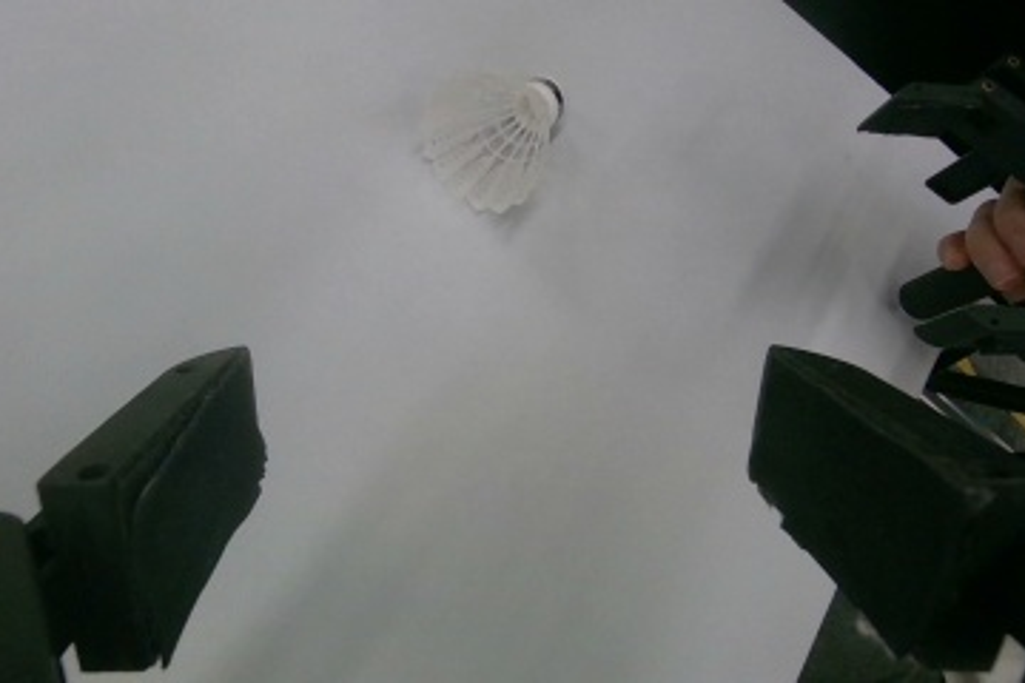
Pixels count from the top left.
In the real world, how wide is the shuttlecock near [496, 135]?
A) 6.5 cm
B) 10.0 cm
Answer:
A
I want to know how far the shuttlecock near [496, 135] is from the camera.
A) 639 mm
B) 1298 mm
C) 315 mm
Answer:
C
